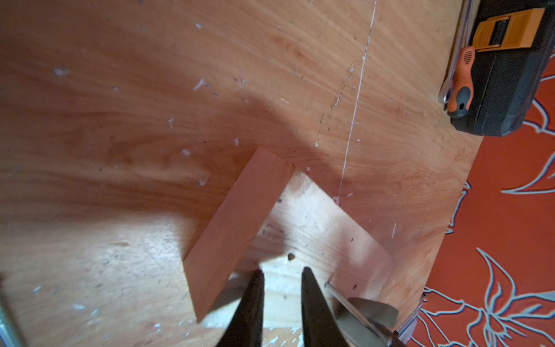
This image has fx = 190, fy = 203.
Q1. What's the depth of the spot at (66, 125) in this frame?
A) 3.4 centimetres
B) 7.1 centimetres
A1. B) 7.1 centimetres

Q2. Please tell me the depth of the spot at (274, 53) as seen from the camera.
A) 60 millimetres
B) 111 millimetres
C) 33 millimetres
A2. B) 111 millimetres

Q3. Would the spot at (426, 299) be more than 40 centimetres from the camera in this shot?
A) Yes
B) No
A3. A) Yes

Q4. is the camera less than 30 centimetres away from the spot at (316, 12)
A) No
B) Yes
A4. B) Yes

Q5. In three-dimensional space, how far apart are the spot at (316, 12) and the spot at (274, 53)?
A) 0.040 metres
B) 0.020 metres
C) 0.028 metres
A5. A) 0.040 metres

